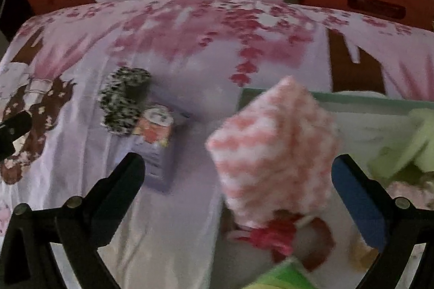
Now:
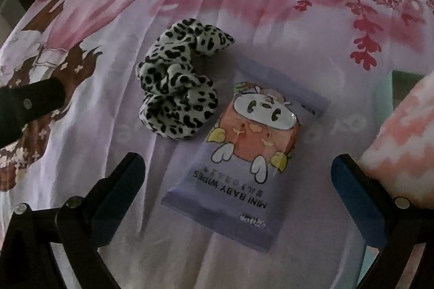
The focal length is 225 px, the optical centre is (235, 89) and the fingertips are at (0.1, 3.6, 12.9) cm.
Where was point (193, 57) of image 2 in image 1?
[126, 88]
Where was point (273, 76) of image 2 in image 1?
[169, 97]
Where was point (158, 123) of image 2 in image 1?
[110, 126]
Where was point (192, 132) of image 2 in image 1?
[127, 131]
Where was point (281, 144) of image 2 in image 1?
[165, 134]
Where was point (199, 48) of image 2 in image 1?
[129, 83]
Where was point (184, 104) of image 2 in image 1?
[122, 115]
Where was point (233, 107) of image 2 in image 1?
[144, 115]
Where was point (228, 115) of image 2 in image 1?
[141, 120]
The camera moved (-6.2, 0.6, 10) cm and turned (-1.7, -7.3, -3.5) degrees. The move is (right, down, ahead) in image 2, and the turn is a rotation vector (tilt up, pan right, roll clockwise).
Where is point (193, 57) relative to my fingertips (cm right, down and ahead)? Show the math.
Same point in image 1: (126, 88)
Lens distortion: too large to triangulate
Estimated depth: about 13.1 cm
Right of the camera = (x - centre x) * depth / focal length = (193 - 235) * 13.1 / 225 = -2.4 cm
Down from the camera = (y - centre y) * depth / focal length = (57 - 89) * 13.1 / 225 = -1.9 cm
From the fingertips = (right, down, depth) - fingertips = (-2.4, -1.9, 13.1) - (0.1, 3.6, 12.9) = (-2.5, -5.5, 0.2) cm
Would closing now pinch that exact spot? no
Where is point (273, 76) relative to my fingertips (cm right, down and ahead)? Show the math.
Same point in image 1: (169, 97)
Lens distortion: small
Corrected for the turn = (169, 97) rotated by (1.7, 7.3, 3.5) degrees = (199, 87)
Shift in x = 199 - 273 = -74 px
Pixels from centre = 199 - 235 = -36 px
Depth = (focal length * move right - pixels from centre * move ahead) / shift = (225 * (-6.2) - (-36) * 10) / (-74) = (-1395 - (-360)) / (-74) = -1035 / (-74) = 14.0 cm
Right of the camera = (x - centre x) * depth / focal length = (273 - 235) * 14.0 / 225 = 2.4 cm
Down from the camera = (y - centre y) * depth / focal length = (76 - 89) * 14.0 / 225 = -0.8 cm
From the fingertips = (right, down, depth) - fingertips = (2.4, -0.8, 14.0) - (0.1, 3.6, 12.9) = (2.3, -4.4, 1.1) cm
Would closing now pinch that exact spot? no
